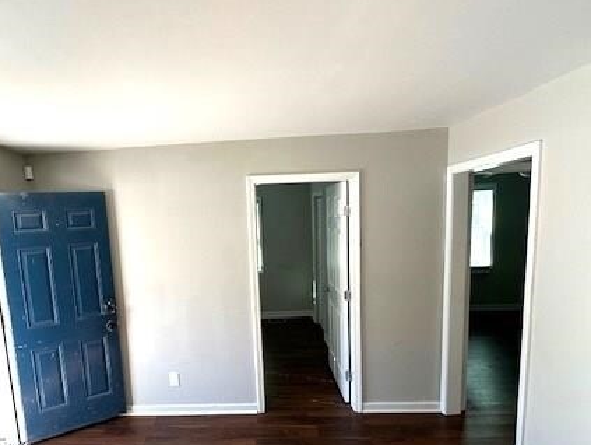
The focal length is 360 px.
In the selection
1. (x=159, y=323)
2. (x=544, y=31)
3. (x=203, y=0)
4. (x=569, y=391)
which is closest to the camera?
(x=203, y=0)

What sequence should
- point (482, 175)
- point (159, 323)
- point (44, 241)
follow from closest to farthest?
point (44, 241), point (159, 323), point (482, 175)

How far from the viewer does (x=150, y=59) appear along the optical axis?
1332mm

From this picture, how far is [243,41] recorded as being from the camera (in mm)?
1291

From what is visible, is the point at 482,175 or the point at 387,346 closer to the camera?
the point at 387,346

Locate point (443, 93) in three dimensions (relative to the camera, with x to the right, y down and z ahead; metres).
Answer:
(0.73, -0.64, 2.11)

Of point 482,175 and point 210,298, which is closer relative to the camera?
point 210,298

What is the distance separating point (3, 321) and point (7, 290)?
0.26 meters

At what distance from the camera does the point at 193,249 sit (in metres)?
2.86

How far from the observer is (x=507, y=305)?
6237 millimetres

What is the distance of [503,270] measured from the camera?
6179 millimetres

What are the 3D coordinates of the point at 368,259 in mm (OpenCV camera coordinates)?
(537, 314, 2971)

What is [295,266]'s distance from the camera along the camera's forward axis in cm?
584

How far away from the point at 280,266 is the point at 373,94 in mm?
4082

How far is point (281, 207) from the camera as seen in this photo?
228 inches

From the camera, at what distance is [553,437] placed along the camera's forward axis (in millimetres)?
1975

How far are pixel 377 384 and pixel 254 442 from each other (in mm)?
1119

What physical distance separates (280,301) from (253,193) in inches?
129

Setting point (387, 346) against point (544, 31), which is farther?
point (387, 346)

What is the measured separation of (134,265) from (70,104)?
57.8 inches

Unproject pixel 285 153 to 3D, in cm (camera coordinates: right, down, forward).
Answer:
(-11, -52, 291)

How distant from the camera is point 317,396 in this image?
10.7 feet

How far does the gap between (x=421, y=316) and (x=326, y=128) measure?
1.64 meters
